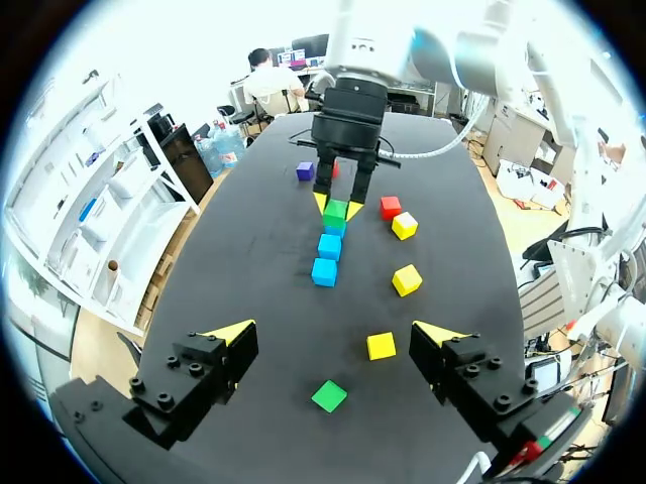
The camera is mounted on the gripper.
(1) Depth to point 417,244, please. (Unit: cm) Tell me briefly.
Solution: The camera is 34 cm from point 417,244.
(2) Determine the distance from the purple cube at 305,170 to point 230,415. (Unit: cm) Tell me briefly.
Solution: The distance is about 48 cm.
(3) In terms of depth, which comes first from the camera: the purple cube at 305,170 or point 199,306? Tell me briefly.
Solution: Pretty sure it's point 199,306.
(4) From this vantage point, how far off is point 198,197 in cm? Tell me briefly.
Solution: Roughly 165 cm.
(5) please estimate depth for point 230,415
(Unit: cm) Tell me briefly.
Solution: 21 cm from the camera.
(6) Calculate the distance from point 198,197 to point 417,244. (Unit: cm) Tell me briefly.
Solution: Close to 196 cm.
